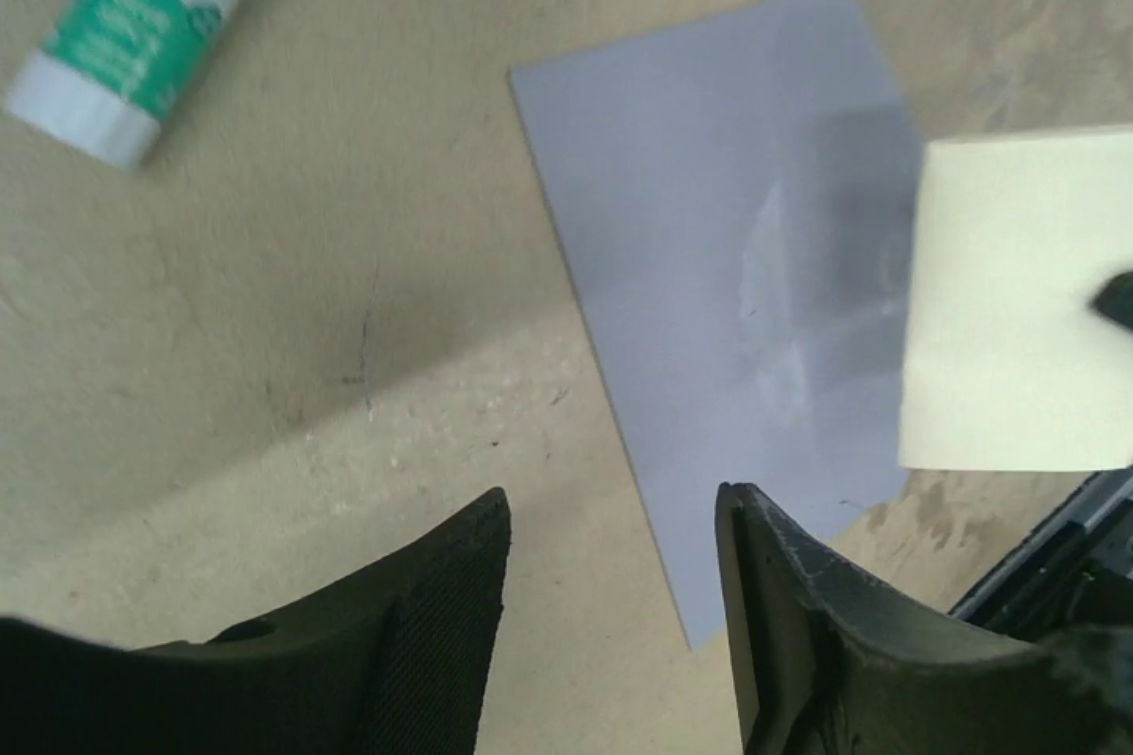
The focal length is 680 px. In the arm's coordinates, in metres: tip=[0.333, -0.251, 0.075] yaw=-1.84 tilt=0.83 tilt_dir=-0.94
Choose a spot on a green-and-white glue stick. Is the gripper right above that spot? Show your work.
Green-and-white glue stick: pixel (101, 82)
Going straight down, the gripper lands at: (505, 423)
Gap right in the image ≈ -0.083 m
Gap up in the image ≈ 0.081 m
Image right, in the arm's axes = (cos(yaw), sin(yaw)) = (cos(-1.84), sin(-1.84)) = (-0.266, -0.964)
Image up, in the arm's axes = (-sin(yaw), cos(yaw)) = (0.964, -0.266)
Move = gap right * image right + gap up * image up = -0.083 * (-0.266, -0.964) + 0.081 * (0.964, -0.266) = (0.100, 0.058) m
Target = tip + move = (0.333, -0.251) + (0.100, 0.058) = (0.433, -0.193) m
Distance to move = sqrt(0.100^2 + 0.058^2) = 0.116 m
Lined up (within 0.02 m)? 0.116 >= 0.02, so no
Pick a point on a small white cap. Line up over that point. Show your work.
Small white cap: pixel (59, 101)
Going straight down, the gripper lands at: (505, 423)
Gap right in the image ≈ -0.088 m
Gap up in the image ≈ 0.077 m
Image right, in the arm's axes = (cos(yaw), sin(yaw)) = (cos(-1.84), sin(-1.84)) = (-0.266, -0.964)
Image up, in the arm's axes = (-sin(yaw), cos(yaw)) = (0.964, -0.266)
Move = gap right * image right + gap up * image up = -0.088 * (-0.266, -0.964) + 0.077 * (0.964, -0.266) = (0.098, 0.064) m
Target = tip + move = (0.333, -0.251) + (0.098, 0.064) = (0.431, -0.187) m
Distance to move = sqrt(0.098^2 + 0.064^2) = 0.117 m
Lined up before moving (within 0.02 m)? 0.117 >= 0.02, so no
